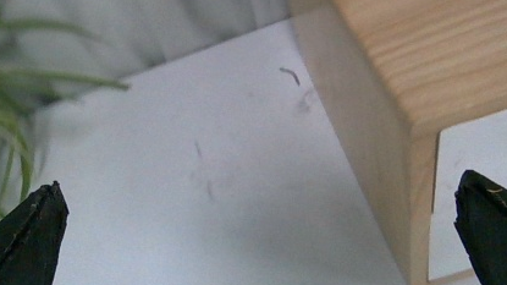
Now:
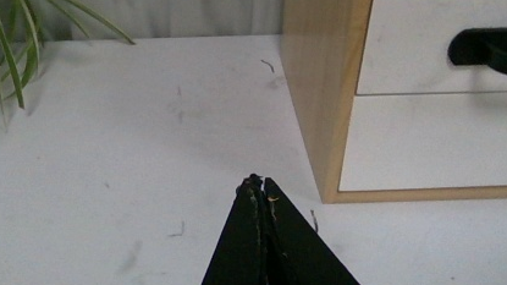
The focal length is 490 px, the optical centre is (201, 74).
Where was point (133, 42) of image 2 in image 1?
[127, 85]
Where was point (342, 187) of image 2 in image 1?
[431, 278]
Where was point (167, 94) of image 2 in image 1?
[186, 157]
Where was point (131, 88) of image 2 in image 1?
[143, 160]
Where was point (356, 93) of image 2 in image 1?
[432, 215]
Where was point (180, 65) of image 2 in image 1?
[188, 104]
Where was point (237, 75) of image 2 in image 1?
[258, 100]
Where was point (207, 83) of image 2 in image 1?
[226, 125]
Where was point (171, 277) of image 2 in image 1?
out of view
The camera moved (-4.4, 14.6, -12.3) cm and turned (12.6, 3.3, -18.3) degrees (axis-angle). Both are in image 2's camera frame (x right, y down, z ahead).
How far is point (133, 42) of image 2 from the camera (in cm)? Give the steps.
Match in image 1: (127, 85)
Lens distortion: small
Without the rotation = (127, 85) rotated by (-12.6, -3.3, 18.3) degrees = (79, 164)
Shift in y = 164 - 42 = 122 px
Pixels from centre = 164 - 74 = 90 px
Depth = (focal length · move down - pixels from centre · move ahead) / shift = (490 · 14.6 - 90 · (-12.3)) / 122 = (7154 - (-1107)) / 122 = 8261 / 122 = 67.7 cm
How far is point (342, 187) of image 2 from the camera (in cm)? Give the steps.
Match in image 1: (431, 278)
Lens distortion: small
Without the rotation = (431, 278) rotated by (-12.6, -3.3, 18.3) degrees = (326, 481)
Shift in y = 481 - 187 = 294 px
Pixels from centre = 481 - 74 = 407 px
Depth = (focal length · move down - pixels from centre · move ahead) / shift = (490 · 14.6 - 407 · (-12.3)) / 294 = (7154 - (-5006.1)) / 294 = 12160.1 / 294 = 41.4 cm
